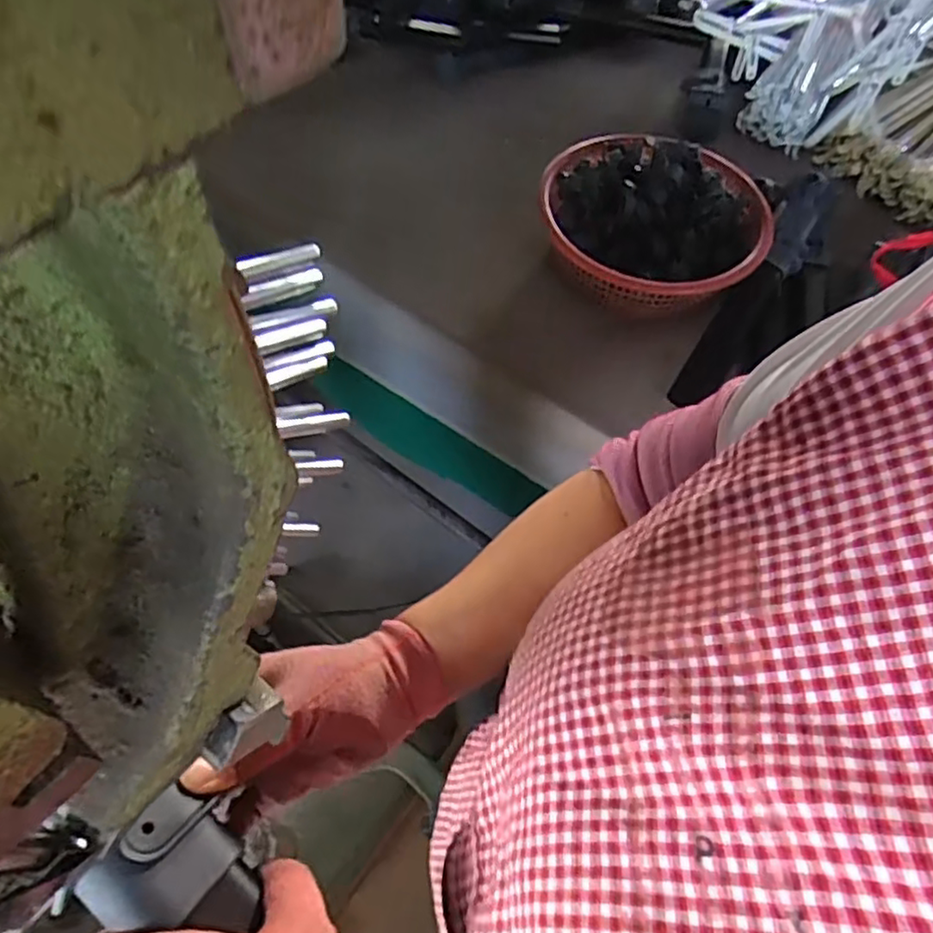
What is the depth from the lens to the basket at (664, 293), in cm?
86.9
